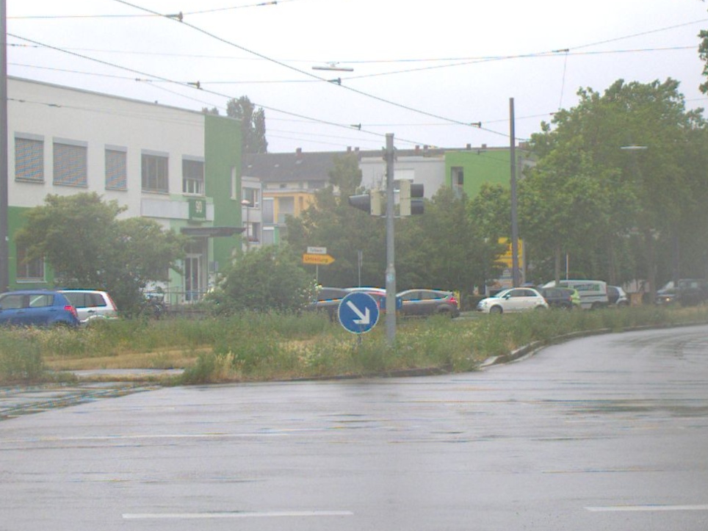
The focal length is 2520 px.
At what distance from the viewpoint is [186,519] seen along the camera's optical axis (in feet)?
50.1

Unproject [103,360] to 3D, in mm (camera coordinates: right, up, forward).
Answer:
(-4265, -1598, 42753)

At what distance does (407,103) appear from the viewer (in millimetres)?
36061

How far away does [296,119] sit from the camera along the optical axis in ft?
118

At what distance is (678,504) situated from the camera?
16.3m

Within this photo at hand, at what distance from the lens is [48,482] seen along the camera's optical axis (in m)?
18.1

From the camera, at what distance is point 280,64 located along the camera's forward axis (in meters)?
35.8

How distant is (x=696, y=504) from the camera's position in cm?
1607

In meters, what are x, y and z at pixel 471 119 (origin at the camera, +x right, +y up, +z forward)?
(1.68, 2.08, 36.01)

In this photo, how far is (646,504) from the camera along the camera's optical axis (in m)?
16.1

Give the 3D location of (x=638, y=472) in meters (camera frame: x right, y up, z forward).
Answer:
(2.10, -1.52, 18.58)

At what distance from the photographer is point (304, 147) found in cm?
3597
